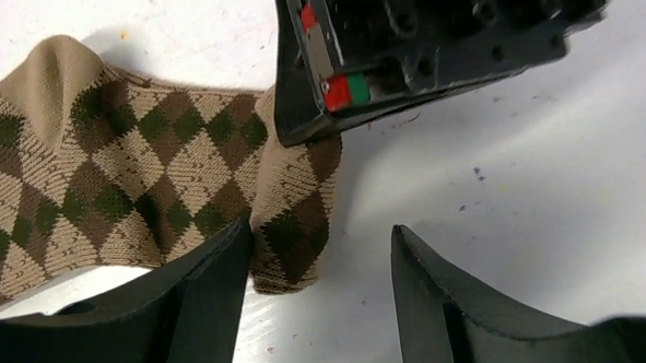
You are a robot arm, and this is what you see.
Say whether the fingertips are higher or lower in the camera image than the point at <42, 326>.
higher

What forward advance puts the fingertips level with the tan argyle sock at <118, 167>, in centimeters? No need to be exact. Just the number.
4

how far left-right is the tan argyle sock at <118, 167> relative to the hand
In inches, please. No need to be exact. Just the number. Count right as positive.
-3

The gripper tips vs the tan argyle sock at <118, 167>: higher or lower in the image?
lower

